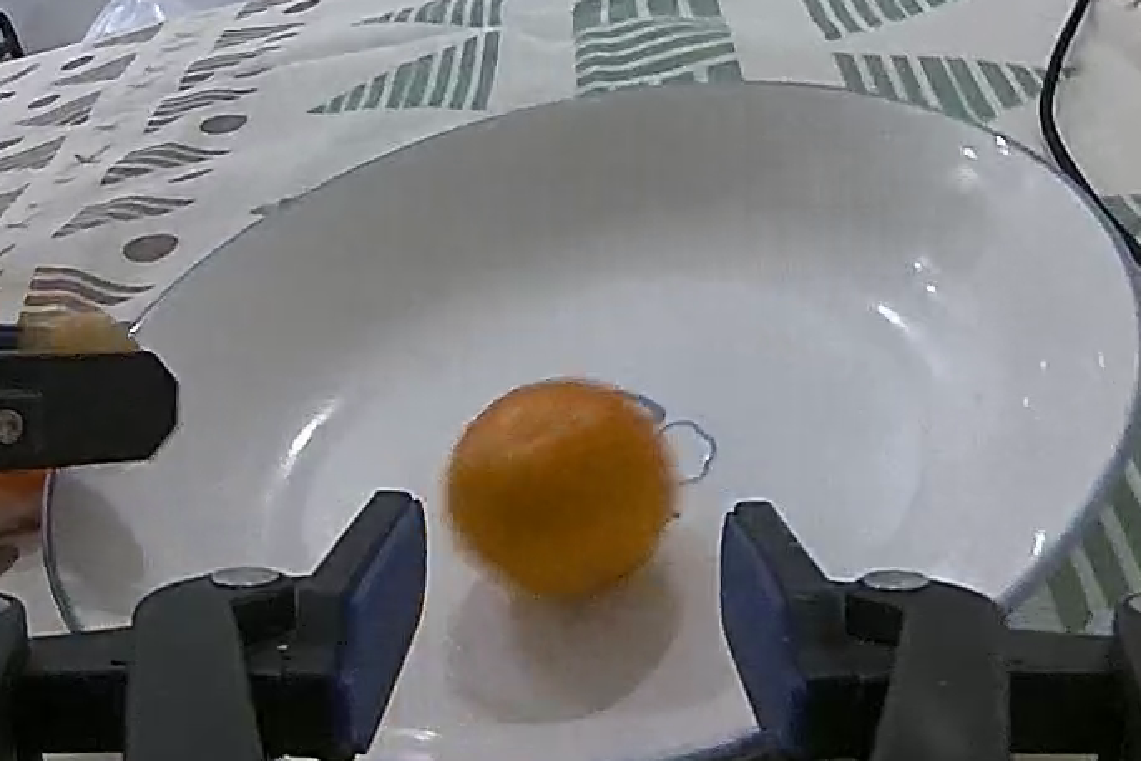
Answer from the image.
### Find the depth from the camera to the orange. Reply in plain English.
The orange sits about 7.3 in away.

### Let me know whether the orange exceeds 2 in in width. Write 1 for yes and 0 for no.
0

